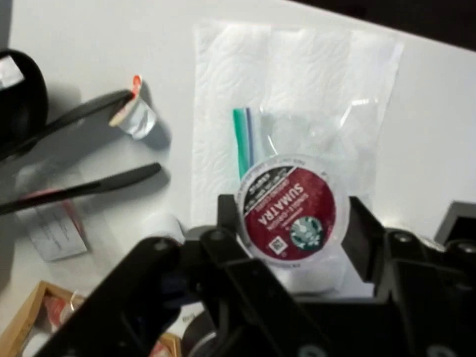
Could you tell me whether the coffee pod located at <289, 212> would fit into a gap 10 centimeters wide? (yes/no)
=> Yes.
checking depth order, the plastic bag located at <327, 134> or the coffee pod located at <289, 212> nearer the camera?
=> The coffee pod.
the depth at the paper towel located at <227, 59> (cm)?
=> Around 30.6 centimeters.
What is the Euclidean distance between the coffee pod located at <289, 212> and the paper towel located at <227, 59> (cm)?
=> Around 19.4 centimeters.
